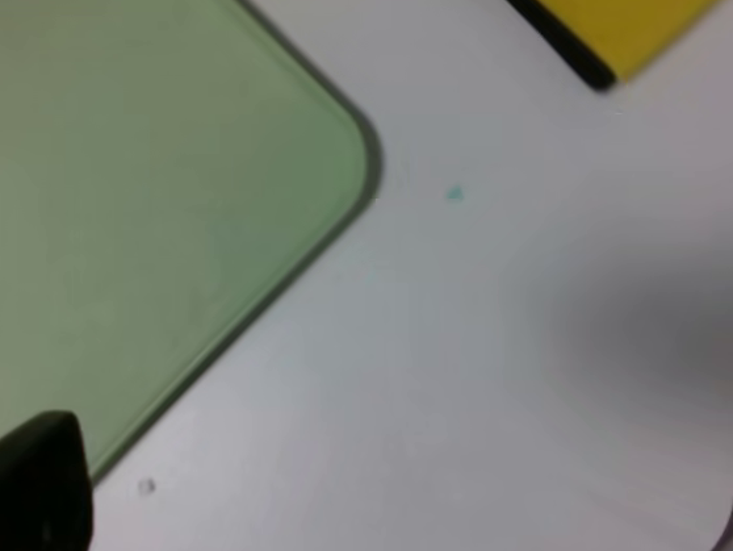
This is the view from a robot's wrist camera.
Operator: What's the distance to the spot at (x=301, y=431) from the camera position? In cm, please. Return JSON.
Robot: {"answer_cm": 37.5}
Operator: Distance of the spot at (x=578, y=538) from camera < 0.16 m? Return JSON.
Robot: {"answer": false}
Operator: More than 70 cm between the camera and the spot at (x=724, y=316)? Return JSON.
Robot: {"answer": false}
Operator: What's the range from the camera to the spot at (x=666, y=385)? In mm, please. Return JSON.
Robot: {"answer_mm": 359}
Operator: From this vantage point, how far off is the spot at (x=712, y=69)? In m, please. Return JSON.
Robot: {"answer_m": 0.366}
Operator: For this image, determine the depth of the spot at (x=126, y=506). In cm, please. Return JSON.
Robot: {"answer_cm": 38.2}
